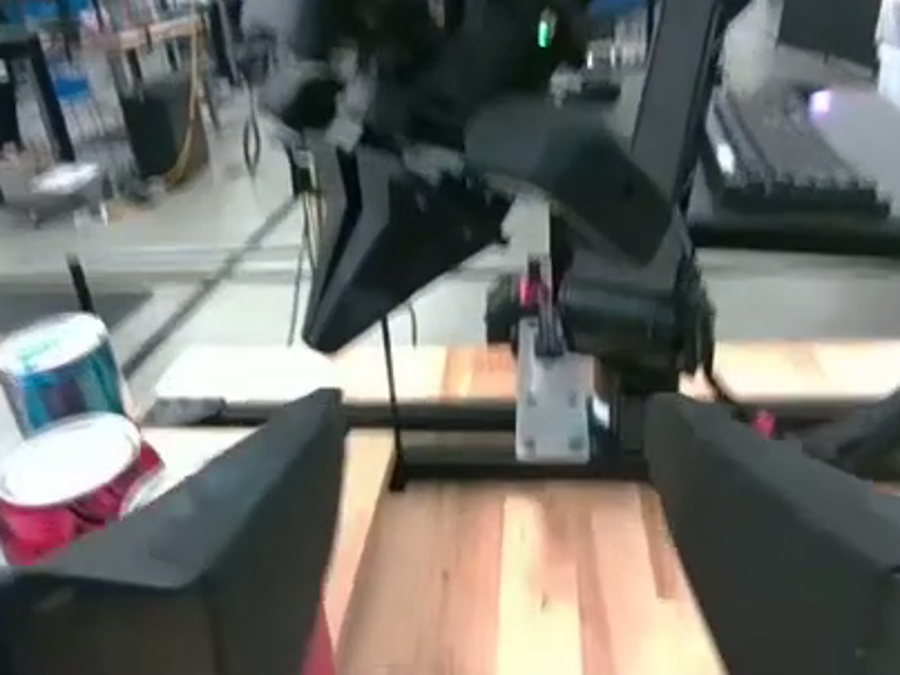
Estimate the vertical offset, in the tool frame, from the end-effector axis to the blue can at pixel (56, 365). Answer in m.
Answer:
The TCP, moving up or down in the end effector's frame to center on the blue can at pixel (56, 365), needs to go 0.090 m down.
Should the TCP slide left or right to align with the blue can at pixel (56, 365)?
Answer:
Left!
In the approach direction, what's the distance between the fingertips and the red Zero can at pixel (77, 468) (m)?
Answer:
0.141 m along the approach axis.
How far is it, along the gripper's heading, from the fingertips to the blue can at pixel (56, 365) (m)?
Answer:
Estimated 0.207 m.
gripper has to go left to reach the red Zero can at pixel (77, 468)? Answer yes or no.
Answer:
Yes.
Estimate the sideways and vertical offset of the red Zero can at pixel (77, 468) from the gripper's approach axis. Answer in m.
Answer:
Go 0.148 m to the left and 0.102 m down.
